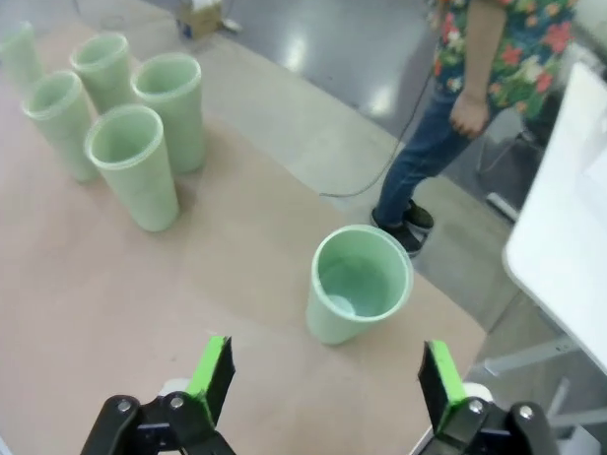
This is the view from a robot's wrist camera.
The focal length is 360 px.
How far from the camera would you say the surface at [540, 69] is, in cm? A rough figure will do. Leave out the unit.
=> 60
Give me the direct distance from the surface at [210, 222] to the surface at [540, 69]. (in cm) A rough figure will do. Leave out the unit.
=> 73
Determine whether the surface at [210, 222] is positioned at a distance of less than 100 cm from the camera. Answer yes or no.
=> Yes.
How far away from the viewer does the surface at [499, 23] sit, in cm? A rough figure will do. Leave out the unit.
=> 55
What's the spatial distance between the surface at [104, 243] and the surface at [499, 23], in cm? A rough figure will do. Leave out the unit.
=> 80
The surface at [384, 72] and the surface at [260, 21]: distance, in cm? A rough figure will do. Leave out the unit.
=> 102
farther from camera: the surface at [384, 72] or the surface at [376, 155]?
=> surface at [384, 72]
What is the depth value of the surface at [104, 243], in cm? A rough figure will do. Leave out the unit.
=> 47
